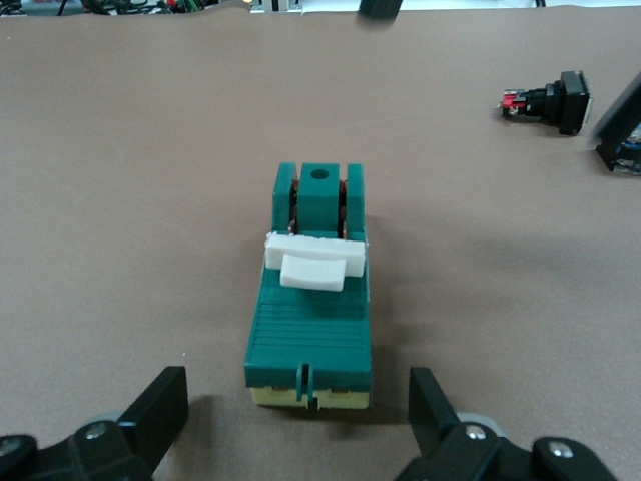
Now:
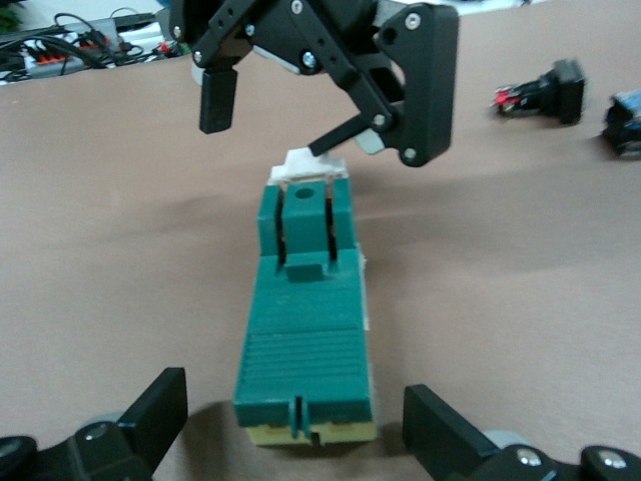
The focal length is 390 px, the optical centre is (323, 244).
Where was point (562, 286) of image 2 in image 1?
[546, 287]
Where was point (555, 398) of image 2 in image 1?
[529, 386]
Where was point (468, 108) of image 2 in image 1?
[474, 107]
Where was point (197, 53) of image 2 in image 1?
moved
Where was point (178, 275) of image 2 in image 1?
[183, 238]
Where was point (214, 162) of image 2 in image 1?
[221, 130]
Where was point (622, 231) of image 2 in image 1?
[604, 243]
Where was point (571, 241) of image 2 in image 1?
[558, 246]
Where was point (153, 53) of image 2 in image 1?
[158, 5]
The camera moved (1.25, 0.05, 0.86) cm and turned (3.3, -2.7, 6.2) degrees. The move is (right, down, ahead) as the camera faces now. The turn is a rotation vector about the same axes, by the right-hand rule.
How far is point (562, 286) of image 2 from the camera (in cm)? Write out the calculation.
In image 1: (546, 287)
Lens distortion: small
With the camera's turn undone = (546, 287) rotated by (-3.3, 2.7, -6.2) degrees = (577, 285)
Parallax in x = 577 − 562 = 15 px
Pixels from centre = 577 − 323 = 254 px
Depth = (focal length × move right − pixels from centre × move ahead) / parallax = (390 × 1.25 − 254 × 0.86) / 15 = (487.5 − 218.44) / 15 = 269.06 / 15 = 17.9 cm
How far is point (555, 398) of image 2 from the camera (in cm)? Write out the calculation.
In image 1: (529, 386)
Lens distortion: small
With the camera's turn undone = (529, 386) rotated by (-3.3, 2.7, -6.2) degrees = (574, 391)
Parallax in x = 574 − 555 = 19 px
Pixels from centre = 574 − 323 = 251 px
Depth = (focal length × move right − pixels from centre × move ahead) / parallax = (390 × 1.25 − 251 × 0.86) / 19 = (487.5 − 215.86) / 19 = 271.64 / 19 = 14.3 cm
